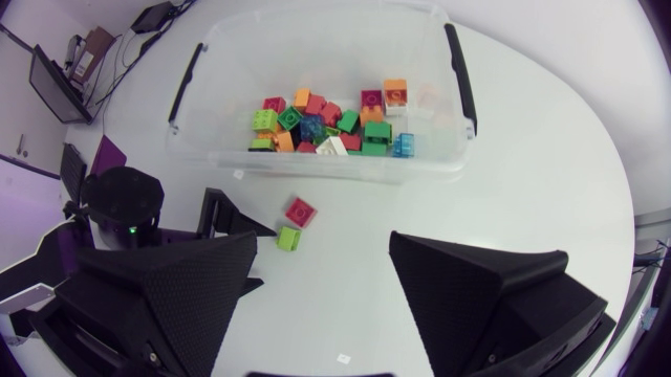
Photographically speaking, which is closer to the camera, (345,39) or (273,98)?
(345,39)

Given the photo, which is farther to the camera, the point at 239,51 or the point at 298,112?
the point at 298,112

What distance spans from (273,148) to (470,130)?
0.26m

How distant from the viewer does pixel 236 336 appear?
1.045 feet

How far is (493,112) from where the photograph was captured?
1.052 ft

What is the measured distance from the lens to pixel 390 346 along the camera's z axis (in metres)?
0.28

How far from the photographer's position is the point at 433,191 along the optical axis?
1.038 feet

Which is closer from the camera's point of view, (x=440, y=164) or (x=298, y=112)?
(x=440, y=164)

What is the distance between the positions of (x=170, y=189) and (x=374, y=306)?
42.6 cm

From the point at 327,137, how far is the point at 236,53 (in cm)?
17.3

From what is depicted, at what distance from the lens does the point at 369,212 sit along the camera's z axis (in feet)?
1.08

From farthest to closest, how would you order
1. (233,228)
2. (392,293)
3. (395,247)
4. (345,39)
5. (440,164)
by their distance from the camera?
(392,293), (345,39), (233,228), (440,164), (395,247)

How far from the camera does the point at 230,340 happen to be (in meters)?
0.32

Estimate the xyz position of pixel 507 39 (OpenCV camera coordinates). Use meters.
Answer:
(0.388, -0.294, 0.333)

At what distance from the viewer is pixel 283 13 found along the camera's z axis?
23.6 centimetres

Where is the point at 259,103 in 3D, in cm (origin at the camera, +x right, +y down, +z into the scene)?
(-10.4, -11.5, 35.1)

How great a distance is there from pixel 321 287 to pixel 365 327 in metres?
0.09

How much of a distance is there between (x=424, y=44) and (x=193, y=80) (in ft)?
0.87

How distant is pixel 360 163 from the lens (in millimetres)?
171

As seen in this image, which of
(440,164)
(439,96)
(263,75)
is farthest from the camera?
(263,75)

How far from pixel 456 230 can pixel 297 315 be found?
0.26m

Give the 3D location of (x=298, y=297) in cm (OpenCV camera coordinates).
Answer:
(-4.1, 17.9, 31.8)

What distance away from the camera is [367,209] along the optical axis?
1.080 feet
